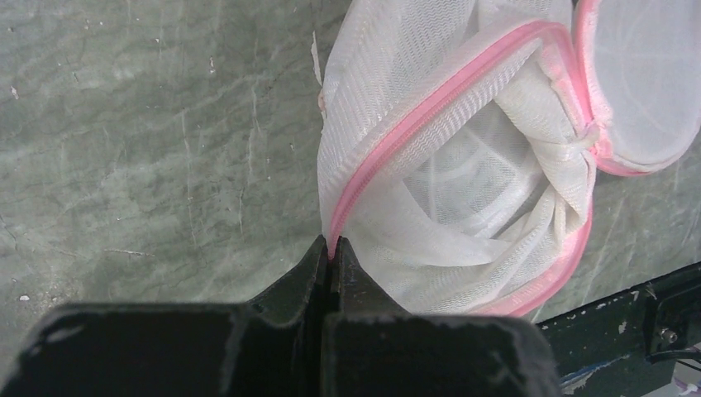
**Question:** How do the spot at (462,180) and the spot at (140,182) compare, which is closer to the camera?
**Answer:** The spot at (140,182)

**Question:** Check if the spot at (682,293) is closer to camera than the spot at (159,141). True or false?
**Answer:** False

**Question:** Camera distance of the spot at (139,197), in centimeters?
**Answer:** ~16.4 centimetres

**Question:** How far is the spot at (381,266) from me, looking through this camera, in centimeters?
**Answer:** ~18.4 centimetres

